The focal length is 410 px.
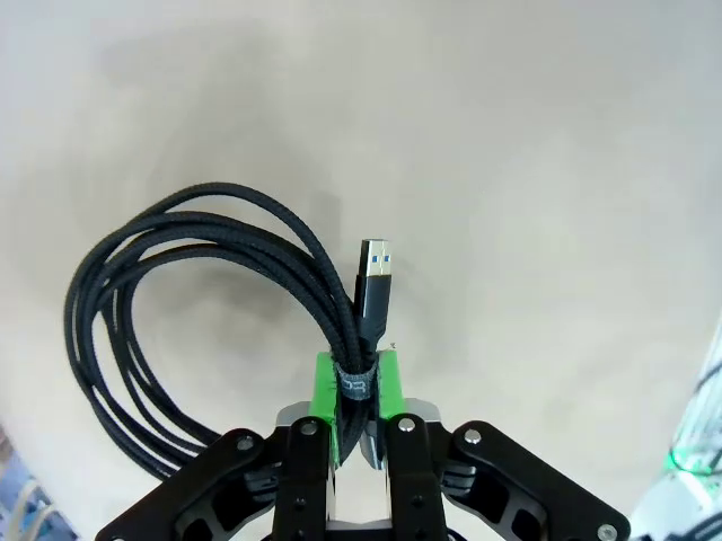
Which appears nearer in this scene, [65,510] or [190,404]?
[190,404]

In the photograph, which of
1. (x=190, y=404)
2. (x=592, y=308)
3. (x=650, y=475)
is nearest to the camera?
(x=592, y=308)

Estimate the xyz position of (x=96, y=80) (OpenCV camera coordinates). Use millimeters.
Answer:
(-132, -99, 158)

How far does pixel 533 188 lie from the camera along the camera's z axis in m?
0.176

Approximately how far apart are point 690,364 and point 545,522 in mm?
237

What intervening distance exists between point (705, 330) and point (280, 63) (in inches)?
11.79

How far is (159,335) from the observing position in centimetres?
21.4

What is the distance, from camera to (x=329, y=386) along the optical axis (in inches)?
4.90

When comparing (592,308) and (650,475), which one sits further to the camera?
(650,475)

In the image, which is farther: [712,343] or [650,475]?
[650,475]

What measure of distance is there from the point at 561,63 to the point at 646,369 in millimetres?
193

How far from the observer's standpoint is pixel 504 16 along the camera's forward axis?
0.146m

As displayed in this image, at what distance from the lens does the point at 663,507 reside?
16.33 inches

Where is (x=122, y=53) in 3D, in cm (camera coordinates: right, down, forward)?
(-11.5, -10.9, 15.4)

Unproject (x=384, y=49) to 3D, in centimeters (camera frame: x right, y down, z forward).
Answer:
(1.0, -9.6, 15.4)

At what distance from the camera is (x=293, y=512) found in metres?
0.075

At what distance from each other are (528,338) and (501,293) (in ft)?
0.110

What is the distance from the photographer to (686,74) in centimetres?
14.6

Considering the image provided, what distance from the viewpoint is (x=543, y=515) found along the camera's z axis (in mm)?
74

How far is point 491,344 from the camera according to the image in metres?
0.209

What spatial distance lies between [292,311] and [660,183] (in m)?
0.206

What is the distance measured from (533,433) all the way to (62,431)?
0.358 metres

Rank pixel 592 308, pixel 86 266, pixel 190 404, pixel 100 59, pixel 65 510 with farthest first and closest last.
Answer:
pixel 65 510 > pixel 190 404 > pixel 592 308 > pixel 100 59 > pixel 86 266
